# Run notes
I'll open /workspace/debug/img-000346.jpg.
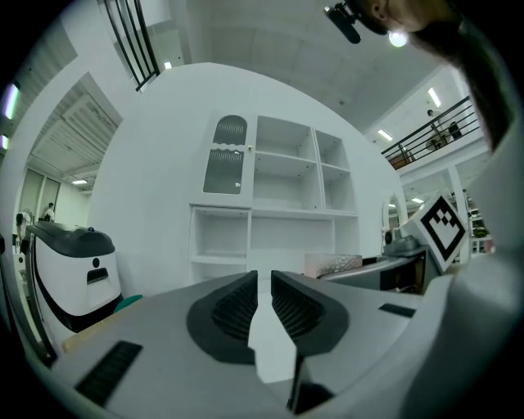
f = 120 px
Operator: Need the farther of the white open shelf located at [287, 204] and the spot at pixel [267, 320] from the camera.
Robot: the white open shelf located at [287, 204]
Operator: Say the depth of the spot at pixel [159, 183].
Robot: 72.4 centimetres
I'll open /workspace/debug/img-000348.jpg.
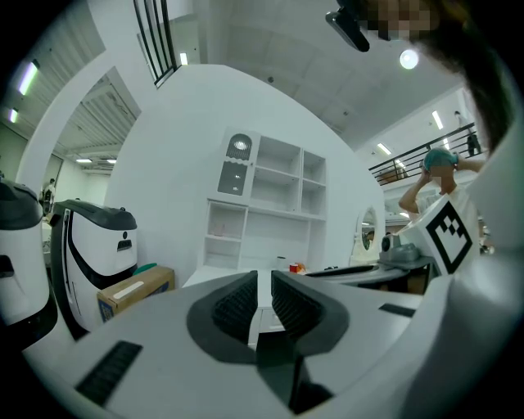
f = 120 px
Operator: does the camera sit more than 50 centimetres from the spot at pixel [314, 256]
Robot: yes
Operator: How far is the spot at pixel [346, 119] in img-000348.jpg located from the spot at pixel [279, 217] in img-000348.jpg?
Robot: 594.2 centimetres
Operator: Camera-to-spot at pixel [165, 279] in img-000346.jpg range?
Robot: 60.6 centimetres
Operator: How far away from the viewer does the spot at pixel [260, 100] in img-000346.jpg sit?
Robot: 104.3 centimetres
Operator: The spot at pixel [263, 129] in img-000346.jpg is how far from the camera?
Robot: 80.7 centimetres
